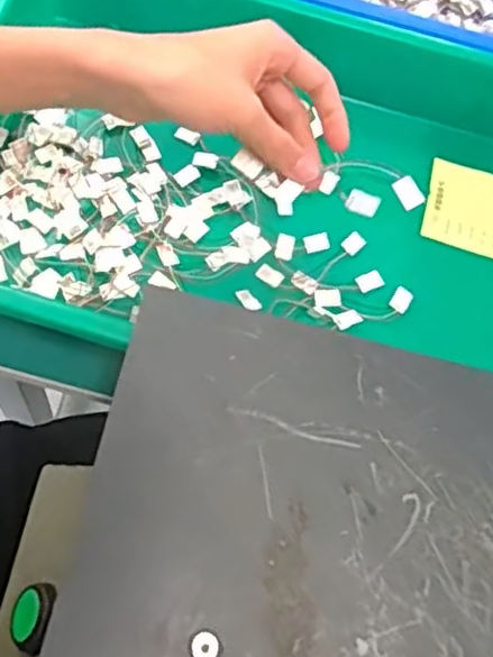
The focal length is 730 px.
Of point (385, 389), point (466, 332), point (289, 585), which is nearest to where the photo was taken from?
point (289, 585)

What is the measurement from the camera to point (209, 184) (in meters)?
0.540

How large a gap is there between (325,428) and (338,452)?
0.044 feet

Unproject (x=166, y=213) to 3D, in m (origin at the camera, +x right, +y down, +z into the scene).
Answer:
(-0.058, -0.083, 0.522)

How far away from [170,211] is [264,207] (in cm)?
7.1

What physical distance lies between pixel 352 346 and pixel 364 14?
0.938 ft

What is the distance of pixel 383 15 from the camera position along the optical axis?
550 mm

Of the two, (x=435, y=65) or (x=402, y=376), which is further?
(x=435, y=65)

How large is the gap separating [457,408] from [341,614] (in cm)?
12.2

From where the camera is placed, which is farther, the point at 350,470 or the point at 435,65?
the point at 435,65

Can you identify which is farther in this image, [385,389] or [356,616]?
[385,389]

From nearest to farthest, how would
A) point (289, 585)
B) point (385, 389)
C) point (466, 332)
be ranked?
1. point (289, 585)
2. point (385, 389)
3. point (466, 332)

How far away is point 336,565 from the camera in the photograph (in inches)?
14.99

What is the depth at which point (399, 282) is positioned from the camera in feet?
1.783

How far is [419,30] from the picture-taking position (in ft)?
1.786

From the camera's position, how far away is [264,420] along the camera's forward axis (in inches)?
15.58

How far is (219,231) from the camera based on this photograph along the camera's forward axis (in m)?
0.531

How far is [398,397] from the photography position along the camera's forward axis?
41.2 cm

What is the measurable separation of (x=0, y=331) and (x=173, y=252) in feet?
0.434

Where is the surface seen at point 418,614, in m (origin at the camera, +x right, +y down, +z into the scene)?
(0.080, 0.134, 0.380)

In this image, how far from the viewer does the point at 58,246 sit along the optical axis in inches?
19.63

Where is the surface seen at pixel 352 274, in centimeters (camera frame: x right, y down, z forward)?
(7.6, -4.0, 53.9)

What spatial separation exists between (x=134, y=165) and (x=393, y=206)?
0.657 feet
